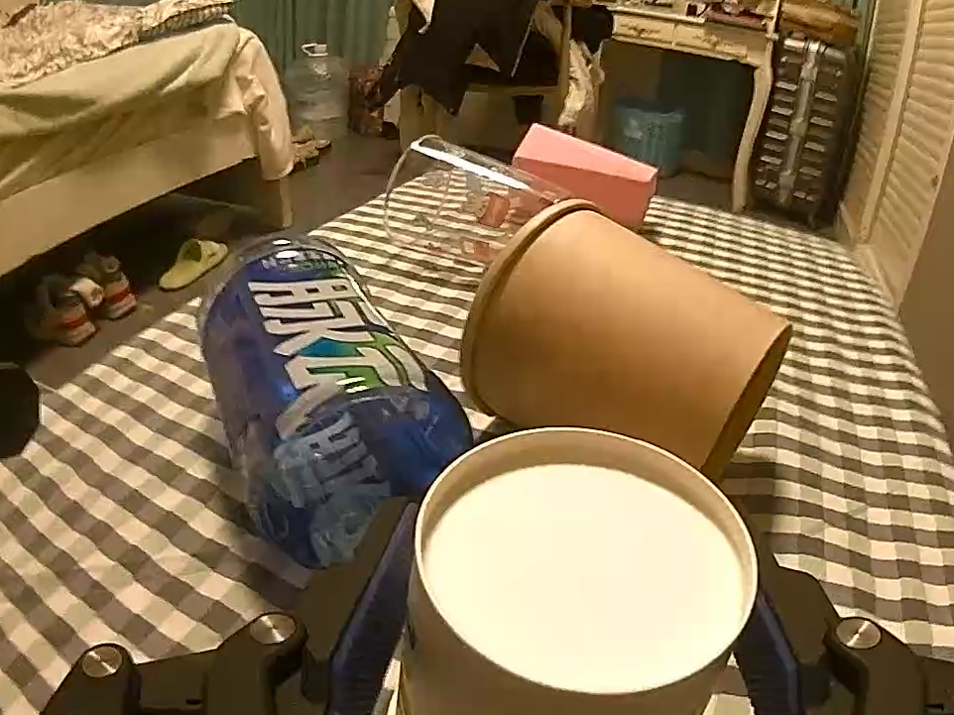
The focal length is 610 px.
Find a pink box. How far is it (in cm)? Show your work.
Pixel: (595, 173)
Edge pixels: (519, 146), (650, 201)
Apparent size = √((650 - 519)² + (201 - 146)²) = 142 px
True size ≈ 9.9 cm
Distance from the camera = focal length · true size / apparent size = 610 · 9.9 / 142 = 42.5 cm
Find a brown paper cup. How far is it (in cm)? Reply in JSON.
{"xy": [590, 325], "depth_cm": 18.1}
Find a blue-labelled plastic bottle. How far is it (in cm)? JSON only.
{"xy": [336, 419], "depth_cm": 13.6}
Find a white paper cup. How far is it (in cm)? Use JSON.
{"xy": [584, 580], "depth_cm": 8.6}
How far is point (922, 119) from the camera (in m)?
1.33
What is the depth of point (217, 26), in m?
1.14
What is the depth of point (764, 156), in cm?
214.6
